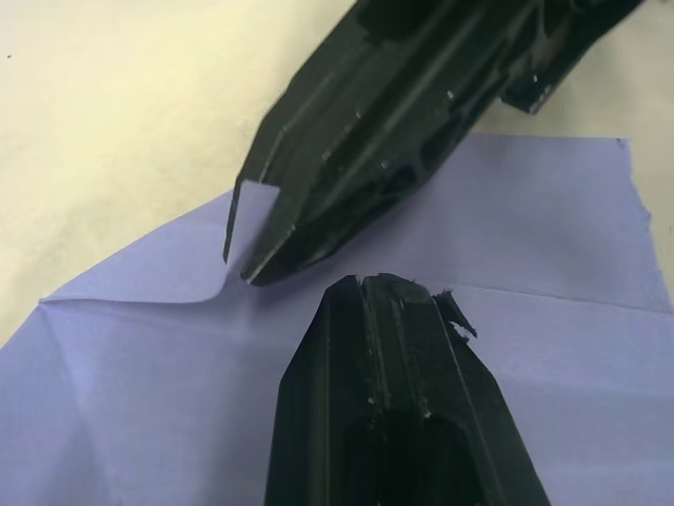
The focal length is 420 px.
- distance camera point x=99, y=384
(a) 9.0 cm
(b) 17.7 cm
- (a)
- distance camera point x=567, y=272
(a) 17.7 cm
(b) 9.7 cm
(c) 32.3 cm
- (b)
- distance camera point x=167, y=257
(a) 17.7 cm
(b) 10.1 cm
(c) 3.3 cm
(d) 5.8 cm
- (b)
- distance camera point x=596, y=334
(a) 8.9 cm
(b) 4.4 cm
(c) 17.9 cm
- (a)
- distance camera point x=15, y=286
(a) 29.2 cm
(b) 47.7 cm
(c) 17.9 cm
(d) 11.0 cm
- (d)
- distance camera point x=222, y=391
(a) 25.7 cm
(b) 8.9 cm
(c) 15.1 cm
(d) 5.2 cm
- (b)
